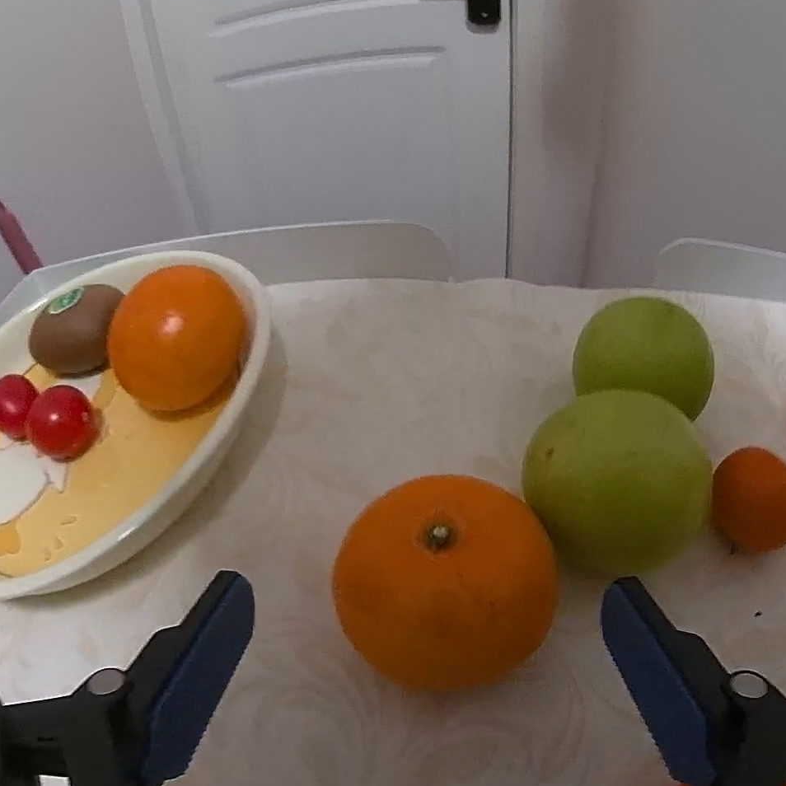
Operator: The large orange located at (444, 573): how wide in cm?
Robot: 5.4
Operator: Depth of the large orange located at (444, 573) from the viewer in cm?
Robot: 10.7
